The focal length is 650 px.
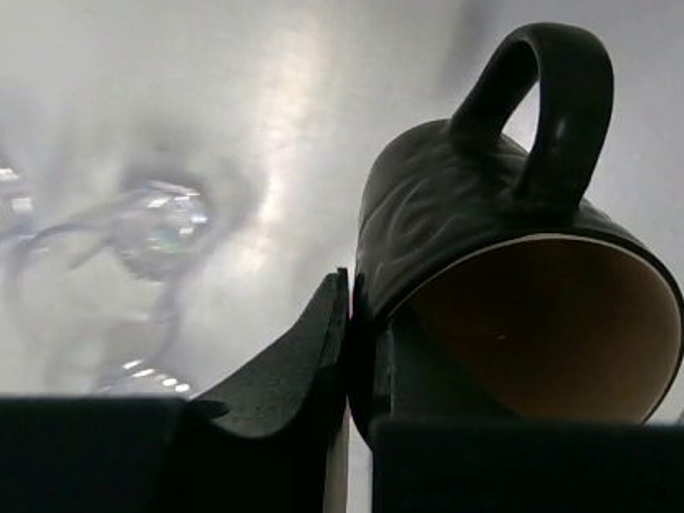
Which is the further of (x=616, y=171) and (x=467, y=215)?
(x=616, y=171)

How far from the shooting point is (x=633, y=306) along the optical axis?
0.14 m

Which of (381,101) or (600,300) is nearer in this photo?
(600,300)

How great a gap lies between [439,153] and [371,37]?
0.12 meters

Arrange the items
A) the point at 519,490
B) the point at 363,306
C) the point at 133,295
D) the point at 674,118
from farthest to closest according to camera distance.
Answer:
the point at 133,295, the point at 674,118, the point at 363,306, the point at 519,490

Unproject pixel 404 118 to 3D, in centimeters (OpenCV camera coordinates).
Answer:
(2.7, -5.9, 27.3)

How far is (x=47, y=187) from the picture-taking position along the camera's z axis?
0.31 metres

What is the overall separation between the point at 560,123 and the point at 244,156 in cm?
20.2

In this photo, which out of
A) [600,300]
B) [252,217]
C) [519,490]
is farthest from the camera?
[252,217]

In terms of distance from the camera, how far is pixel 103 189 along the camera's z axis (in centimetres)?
30.5

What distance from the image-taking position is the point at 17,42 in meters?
0.28

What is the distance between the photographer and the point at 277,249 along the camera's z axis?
0.31 meters

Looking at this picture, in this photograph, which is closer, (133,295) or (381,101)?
(381,101)

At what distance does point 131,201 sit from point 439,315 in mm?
187

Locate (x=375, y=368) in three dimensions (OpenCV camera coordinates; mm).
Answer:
(5, 16, 93)

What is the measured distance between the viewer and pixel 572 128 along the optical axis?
0.347 ft

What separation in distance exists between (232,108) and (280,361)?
20.5 centimetres

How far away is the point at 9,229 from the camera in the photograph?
0.32 m

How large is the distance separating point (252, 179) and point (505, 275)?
0.510ft

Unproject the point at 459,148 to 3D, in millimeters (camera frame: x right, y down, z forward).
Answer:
(28, -26, 152)

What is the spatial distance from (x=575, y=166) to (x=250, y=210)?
0.21 metres

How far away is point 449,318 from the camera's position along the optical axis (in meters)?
0.17

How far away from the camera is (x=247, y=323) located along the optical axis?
0.33 m
